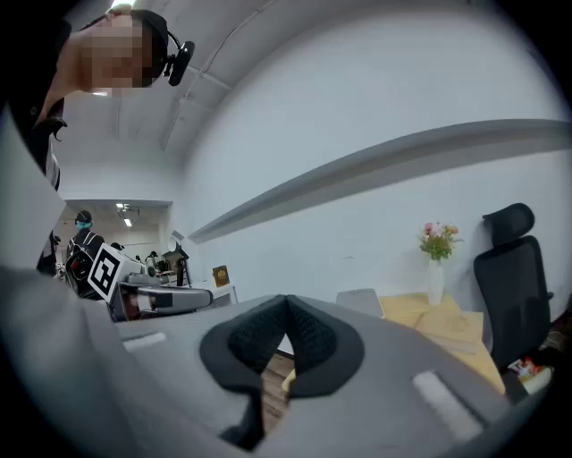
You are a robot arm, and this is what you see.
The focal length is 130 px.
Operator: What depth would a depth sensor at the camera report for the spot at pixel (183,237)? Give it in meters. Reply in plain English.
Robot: 2.05 m, roughly.
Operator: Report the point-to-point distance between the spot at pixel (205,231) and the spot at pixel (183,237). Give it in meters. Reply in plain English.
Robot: They're about 0.69 m apart.
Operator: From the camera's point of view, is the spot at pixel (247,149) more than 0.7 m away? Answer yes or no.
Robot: yes
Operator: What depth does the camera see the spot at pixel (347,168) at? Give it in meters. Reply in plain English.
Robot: Its depth is about 0.72 m.
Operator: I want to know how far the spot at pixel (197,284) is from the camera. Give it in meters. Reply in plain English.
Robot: I'd estimate 1.64 m.
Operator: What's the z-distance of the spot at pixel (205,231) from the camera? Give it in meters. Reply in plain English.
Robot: Maybe 1.79 m.
